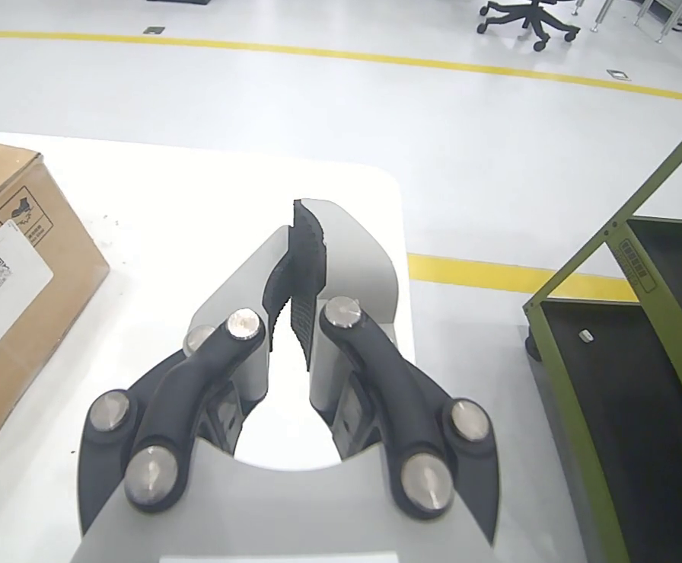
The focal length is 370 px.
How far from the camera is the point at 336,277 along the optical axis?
0.325ft

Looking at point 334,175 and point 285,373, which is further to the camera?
point 334,175

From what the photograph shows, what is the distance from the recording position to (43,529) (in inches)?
10.51

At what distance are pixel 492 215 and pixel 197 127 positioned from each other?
1223mm

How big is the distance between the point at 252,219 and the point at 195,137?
119.1 centimetres

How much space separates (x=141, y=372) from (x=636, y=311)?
44.38 inches

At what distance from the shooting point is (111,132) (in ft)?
4.425

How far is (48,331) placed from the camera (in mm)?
322

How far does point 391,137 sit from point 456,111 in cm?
41.1

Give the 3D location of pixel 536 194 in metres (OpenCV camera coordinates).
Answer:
(0.748, -0.329, 1.414)

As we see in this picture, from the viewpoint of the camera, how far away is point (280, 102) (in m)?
1.580

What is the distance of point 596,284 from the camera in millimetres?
1185

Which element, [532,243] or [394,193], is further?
[532,243]

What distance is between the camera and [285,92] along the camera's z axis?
1.634m

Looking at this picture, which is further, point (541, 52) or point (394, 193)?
point (541, 52)

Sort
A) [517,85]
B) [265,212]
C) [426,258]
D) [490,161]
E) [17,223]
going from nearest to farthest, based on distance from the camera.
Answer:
[17,223] → [265,212] → [426,258] → [490,161] → [517,85]

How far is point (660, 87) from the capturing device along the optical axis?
204.5 cm

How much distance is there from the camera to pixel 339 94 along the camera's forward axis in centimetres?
166.0

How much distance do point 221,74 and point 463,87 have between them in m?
1.257

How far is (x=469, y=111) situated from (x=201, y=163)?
1591 mm

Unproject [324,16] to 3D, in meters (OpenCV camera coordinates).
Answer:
(-0.099, -1.746, 2.169)

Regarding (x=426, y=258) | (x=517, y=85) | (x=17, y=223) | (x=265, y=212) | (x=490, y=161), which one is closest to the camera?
(x=17, y=223)

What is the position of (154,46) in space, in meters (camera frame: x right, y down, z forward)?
(-1.048, -1.310, 1.769)
